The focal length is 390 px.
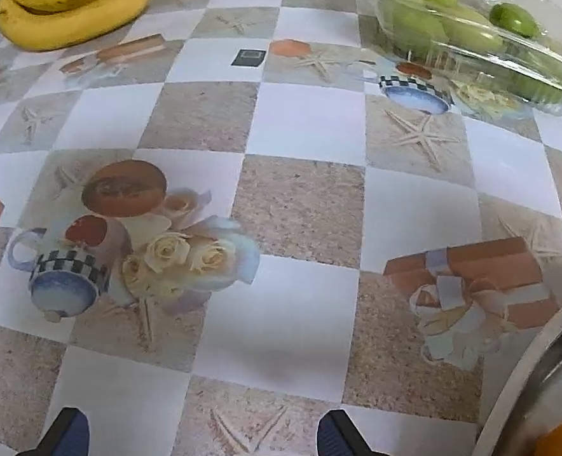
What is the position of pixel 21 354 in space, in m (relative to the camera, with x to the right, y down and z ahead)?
(-0.134, 0.062, 0.163)

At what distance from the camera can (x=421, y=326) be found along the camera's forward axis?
0.169 metres

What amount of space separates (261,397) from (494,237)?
0.149 m

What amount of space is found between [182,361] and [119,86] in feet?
0.689

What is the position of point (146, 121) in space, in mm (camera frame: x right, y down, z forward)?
(-84, -73, 240)

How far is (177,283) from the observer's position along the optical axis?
18.2cm

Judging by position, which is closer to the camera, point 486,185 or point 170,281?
point 170,281

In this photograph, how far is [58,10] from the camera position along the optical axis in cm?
29.1

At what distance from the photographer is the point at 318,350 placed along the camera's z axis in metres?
0.165

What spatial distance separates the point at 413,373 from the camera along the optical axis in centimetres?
15.9

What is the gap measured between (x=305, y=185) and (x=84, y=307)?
0.432 ft

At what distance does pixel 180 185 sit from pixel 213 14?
0.201m

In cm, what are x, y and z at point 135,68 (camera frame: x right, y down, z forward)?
(-10.5, -12.9, 27.4)

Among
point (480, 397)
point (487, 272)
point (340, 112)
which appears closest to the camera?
point (480, 397)

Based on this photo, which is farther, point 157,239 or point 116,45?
point 116,45

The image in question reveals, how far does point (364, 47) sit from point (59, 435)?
30.5 cm

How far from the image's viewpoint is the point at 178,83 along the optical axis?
0.846 ft

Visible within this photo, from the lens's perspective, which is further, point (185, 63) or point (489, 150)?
point (185, 63)

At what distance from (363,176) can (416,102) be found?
3.15 inches

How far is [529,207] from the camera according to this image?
0.668 ft

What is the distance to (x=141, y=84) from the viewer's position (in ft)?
0.857

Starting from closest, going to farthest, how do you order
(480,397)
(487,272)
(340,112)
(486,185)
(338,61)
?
(480,397)
(487,272)
(486,185)
(340,112)
(338,61)

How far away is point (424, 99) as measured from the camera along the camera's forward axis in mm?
245
